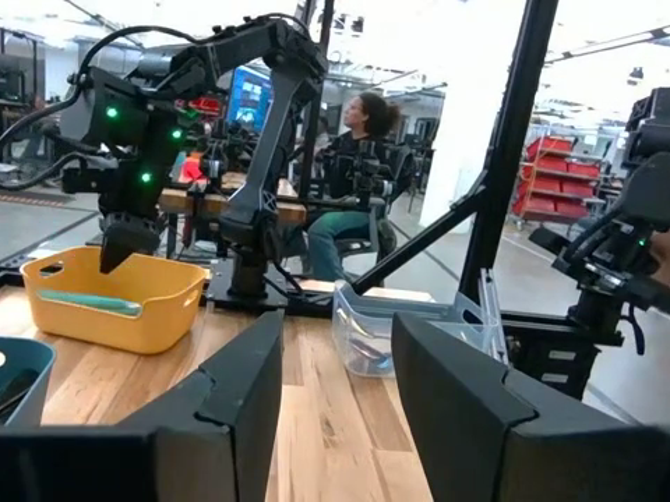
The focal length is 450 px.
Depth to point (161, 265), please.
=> 63.1 centimetres
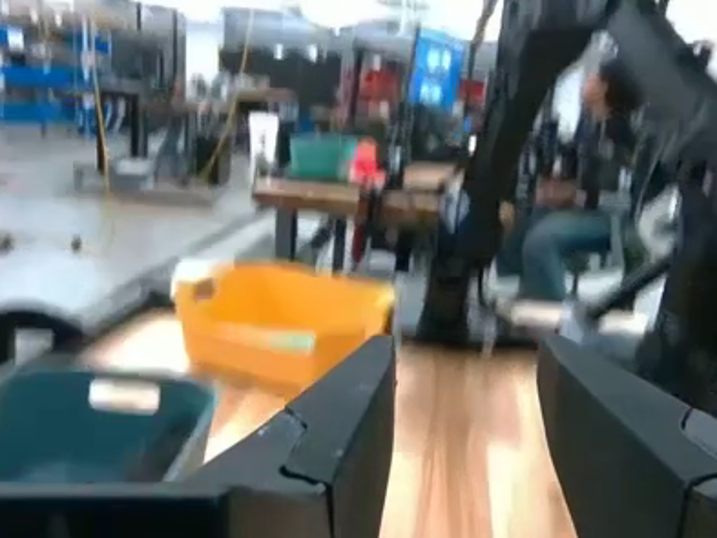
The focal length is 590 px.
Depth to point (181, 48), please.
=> 521.5 centimetres
